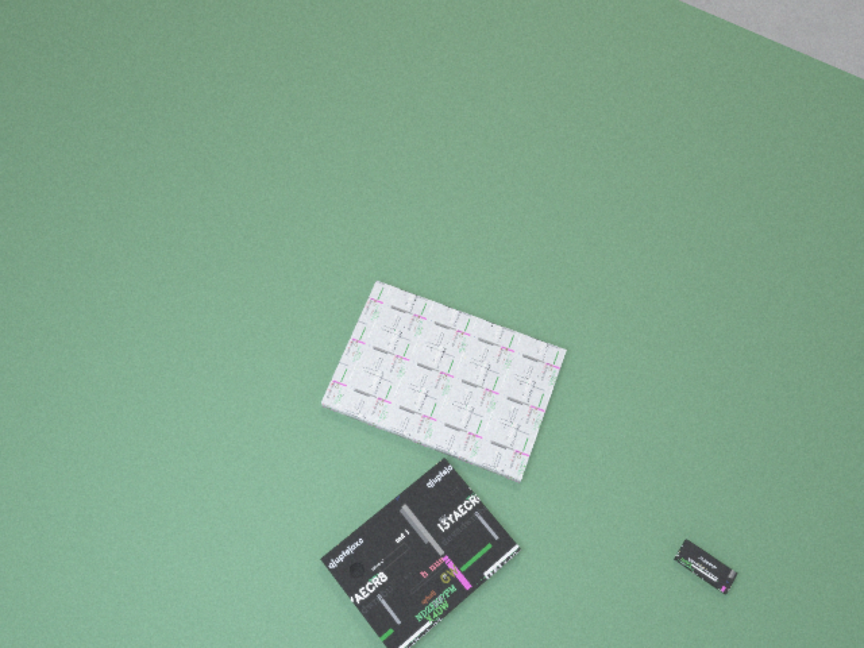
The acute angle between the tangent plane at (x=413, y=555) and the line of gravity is 90 deg.
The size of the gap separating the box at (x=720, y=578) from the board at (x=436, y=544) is 0.154 m.
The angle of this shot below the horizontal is 69 deg.
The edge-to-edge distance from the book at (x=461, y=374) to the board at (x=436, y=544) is 0.006 m.
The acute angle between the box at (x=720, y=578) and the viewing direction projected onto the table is 58 deg.
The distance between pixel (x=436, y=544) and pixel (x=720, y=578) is 0.282 m.
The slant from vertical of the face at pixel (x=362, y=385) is 90 deg.
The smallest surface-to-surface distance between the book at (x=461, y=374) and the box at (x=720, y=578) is 0.170 m.
